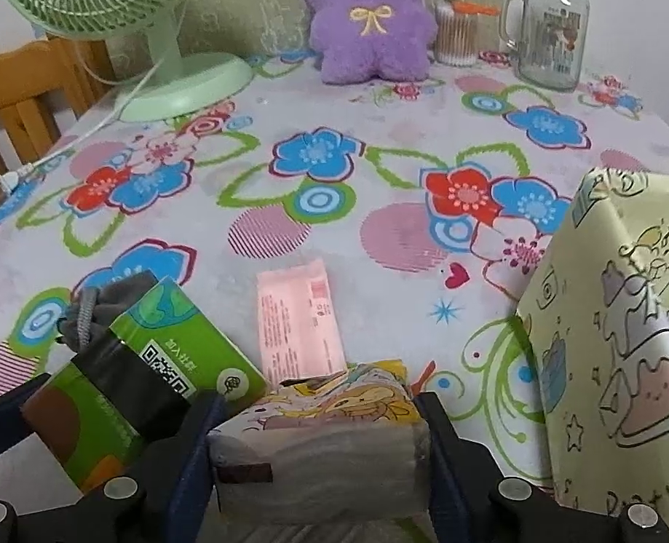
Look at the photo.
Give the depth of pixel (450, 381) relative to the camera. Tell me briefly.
It's about 20.2 cm away.
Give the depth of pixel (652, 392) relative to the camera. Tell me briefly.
It's about 9.2 cm away.
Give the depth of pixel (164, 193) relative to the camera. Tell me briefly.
It's about 33.5 cm away.
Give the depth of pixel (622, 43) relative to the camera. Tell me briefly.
It's about 50.8 cm away.
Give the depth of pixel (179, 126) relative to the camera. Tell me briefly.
It's about 42.6 cm away.
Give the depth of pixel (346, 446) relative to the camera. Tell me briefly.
It's about 9.1 cm away.
